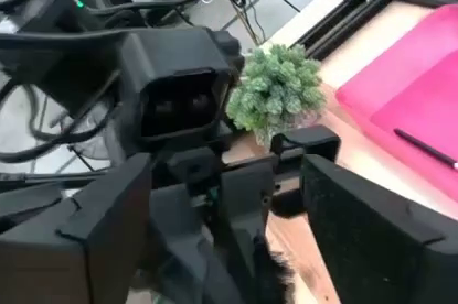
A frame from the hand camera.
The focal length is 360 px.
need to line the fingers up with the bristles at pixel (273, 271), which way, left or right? Right
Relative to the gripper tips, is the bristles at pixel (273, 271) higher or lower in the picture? Lower
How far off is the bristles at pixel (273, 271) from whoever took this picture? 14.1 cm
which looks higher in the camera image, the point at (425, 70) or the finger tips The point at (425, 70)
